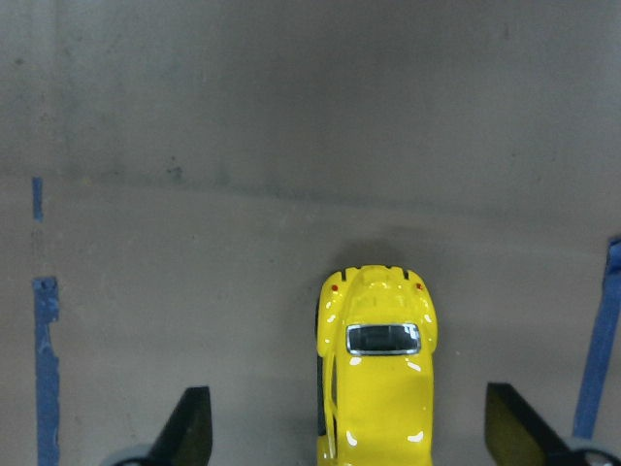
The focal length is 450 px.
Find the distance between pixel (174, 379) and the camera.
19.6 cm
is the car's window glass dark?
yes, it looks dark
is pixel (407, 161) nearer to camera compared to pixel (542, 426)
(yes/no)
no
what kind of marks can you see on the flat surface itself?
it has small dark specks scattered around and a faint darker line running across it.
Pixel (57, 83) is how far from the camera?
17.5 cm
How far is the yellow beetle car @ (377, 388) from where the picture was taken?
15.5 cm
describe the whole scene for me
a shiny yellow toy car sits on a dull grey surface, partly cut off by the bottom of the photo. there are strips of blue tape on the left and right, and dark gripper fingers poke in at the bottom on either side of the car.
